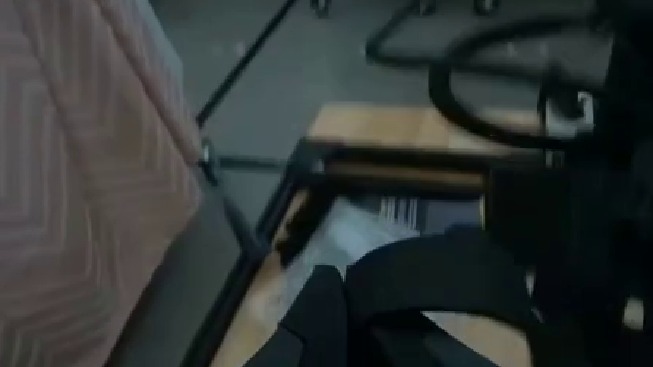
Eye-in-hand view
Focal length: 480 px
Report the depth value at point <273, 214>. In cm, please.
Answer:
55.4 cm
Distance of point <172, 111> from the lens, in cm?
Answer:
124.6 cm
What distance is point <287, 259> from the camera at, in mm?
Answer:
499 mm
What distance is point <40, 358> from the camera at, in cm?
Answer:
95.5 cm
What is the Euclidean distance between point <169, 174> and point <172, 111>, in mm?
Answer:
167 mm
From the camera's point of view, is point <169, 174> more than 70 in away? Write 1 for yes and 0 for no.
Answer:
0
